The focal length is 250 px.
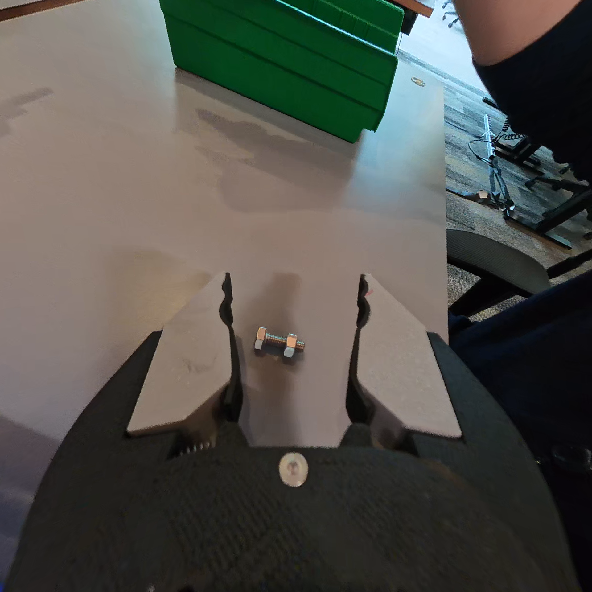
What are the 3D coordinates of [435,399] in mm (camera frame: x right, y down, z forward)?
(38, 28, 67)

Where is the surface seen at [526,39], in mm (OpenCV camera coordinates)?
(201, -224, 216)

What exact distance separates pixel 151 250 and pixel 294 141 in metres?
0.235

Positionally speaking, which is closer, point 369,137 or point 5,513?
point 5,513

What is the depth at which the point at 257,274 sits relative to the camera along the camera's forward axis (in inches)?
8.57

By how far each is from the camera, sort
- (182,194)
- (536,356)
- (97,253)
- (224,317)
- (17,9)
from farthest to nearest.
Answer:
(17,9), (536,356), (182,194), (97,253), (224,317)

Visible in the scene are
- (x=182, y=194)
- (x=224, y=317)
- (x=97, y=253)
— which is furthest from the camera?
(x=182, y=194)

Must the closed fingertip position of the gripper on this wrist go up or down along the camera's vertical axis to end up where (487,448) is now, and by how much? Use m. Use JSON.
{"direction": "down", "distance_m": 0.049}

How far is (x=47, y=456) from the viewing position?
0.434ft

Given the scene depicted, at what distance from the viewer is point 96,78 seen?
0.281 metres

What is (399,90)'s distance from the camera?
0.499m

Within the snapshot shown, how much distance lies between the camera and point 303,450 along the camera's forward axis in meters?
0.053

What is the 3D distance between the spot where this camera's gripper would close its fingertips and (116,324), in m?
0.129

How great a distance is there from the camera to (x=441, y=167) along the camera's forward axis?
0.393m

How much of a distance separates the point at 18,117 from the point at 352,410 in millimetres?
373

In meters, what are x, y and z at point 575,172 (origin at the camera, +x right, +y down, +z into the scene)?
(0.313, -0.138, 0.277)

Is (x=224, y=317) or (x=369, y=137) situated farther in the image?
(x=369, y=137)

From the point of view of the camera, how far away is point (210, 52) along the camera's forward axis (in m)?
0.308

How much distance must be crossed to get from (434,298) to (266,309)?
177 millimetres

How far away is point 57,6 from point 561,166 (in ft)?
13.002

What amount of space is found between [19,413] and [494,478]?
0.702 ft

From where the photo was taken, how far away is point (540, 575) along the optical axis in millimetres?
41

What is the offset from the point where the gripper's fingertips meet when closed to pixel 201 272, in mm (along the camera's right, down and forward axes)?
(-78, -5, 53)

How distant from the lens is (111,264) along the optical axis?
0.618 ft

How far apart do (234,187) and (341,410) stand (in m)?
0.232

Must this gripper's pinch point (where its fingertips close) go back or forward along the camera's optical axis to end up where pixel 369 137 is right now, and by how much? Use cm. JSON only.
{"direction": "forward", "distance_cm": 22.6}

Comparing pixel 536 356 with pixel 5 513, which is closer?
pixel 5 513
